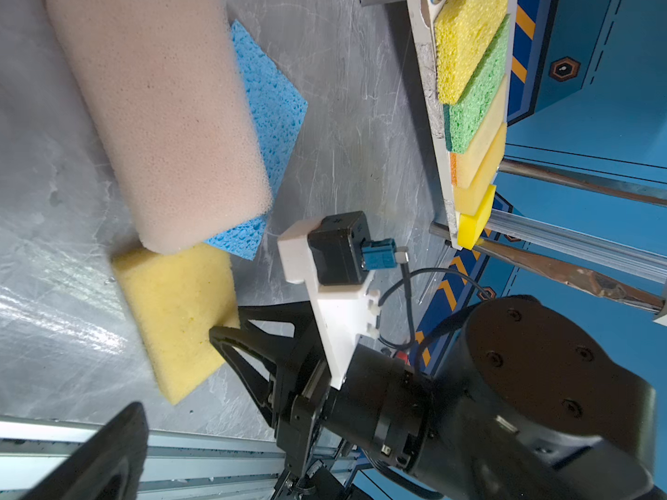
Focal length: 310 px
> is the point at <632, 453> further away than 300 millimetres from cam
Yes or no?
no
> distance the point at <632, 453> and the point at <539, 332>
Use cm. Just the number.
4.4
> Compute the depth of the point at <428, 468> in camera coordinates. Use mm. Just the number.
186
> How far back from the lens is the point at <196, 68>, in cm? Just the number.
14.0
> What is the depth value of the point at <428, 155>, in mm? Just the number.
516
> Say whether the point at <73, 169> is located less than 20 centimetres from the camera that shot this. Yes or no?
yes
